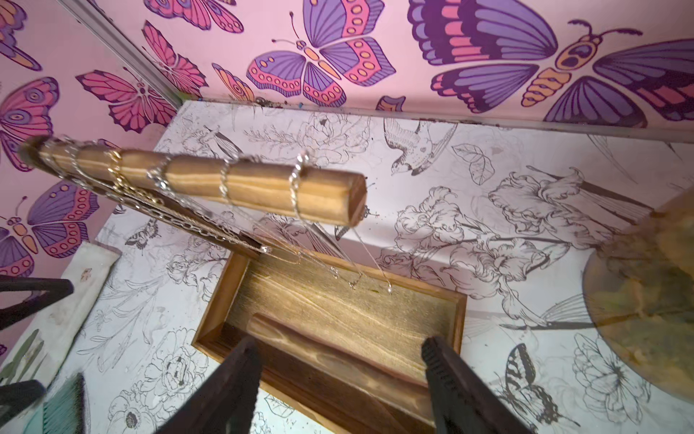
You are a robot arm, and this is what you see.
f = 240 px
Left/right offset of the top crossbar at 232,183 with respect to the end effector, in cm?
Answer: left 4.1 cm
Up or down from the gripper's aim in the wrist cam: how far to the top crossbar at 232,183, in cm?
Answer: up 5.6 cm
The top crossbar at 232,183 — depth, in cm?
Answer: 9.0 cm
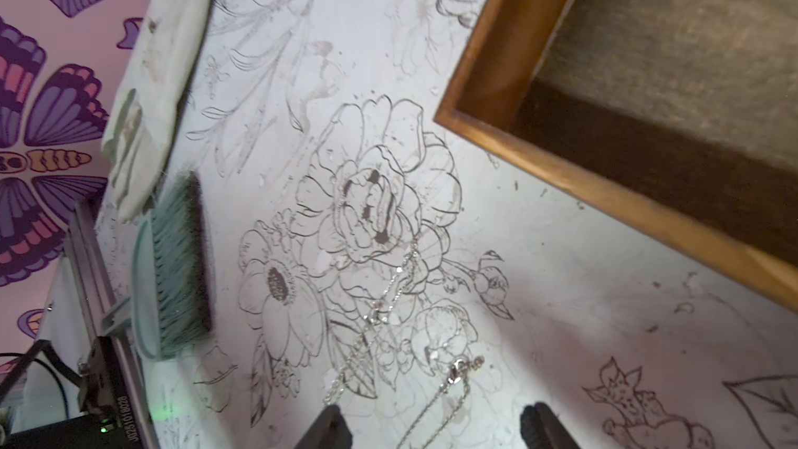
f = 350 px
Left/right offset of the green brush at 178,263 with respect to the end effector, in cm?
Answer: left 19.5 cm
The green brush at 178,263 — depth, in cm?
Answer: 26.8 cm
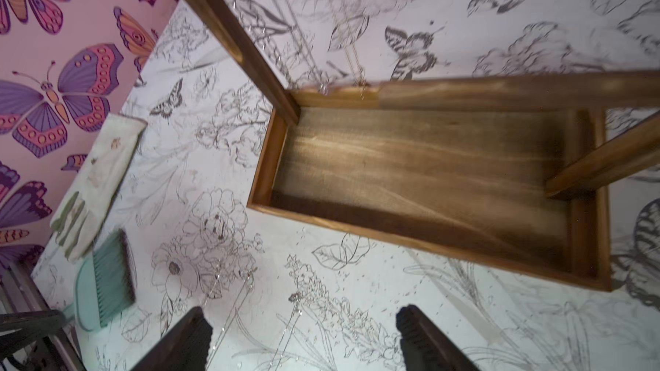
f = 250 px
Left/right offset of the hand brush at 104,281 with respect to the end effector, in cm?
Answer: left 31.0 cm
The hand brush at 104,281 — depth, in cm?
Answer: 38.5 cm
